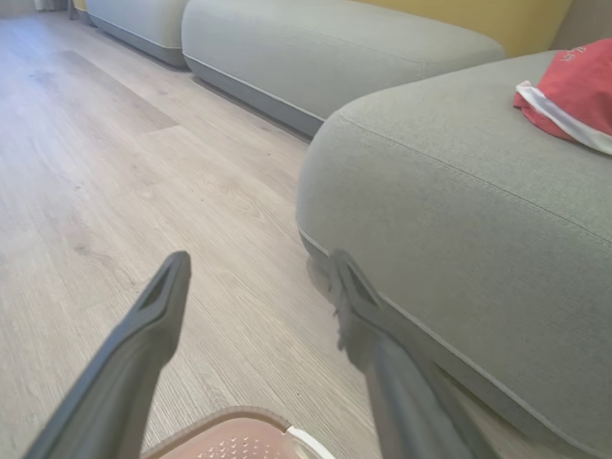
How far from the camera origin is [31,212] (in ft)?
2.488

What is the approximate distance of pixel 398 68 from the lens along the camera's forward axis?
87.7cm

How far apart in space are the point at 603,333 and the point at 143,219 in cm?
82.2

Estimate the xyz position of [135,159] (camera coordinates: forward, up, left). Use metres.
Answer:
(0.998, 0.214, 0.520)

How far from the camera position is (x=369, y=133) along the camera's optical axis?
0.519 metres

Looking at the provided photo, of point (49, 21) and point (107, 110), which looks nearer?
point (107, 110)

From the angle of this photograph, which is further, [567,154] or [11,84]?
[11,84]

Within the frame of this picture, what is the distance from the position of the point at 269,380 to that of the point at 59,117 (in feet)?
3.984

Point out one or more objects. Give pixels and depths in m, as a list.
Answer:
- grey seat [491, 222]: 0.416 m

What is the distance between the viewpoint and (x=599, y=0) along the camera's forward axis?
1.158 metres

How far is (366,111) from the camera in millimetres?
544

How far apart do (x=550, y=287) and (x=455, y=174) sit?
159mm

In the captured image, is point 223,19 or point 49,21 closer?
point 223,19

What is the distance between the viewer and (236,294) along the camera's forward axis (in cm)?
67.1

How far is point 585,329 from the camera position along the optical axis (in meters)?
0.378

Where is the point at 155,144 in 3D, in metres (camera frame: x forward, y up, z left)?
(1.081, 0.279, 0.495)

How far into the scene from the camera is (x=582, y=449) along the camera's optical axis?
430 millimetres

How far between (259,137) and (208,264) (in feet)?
2.034
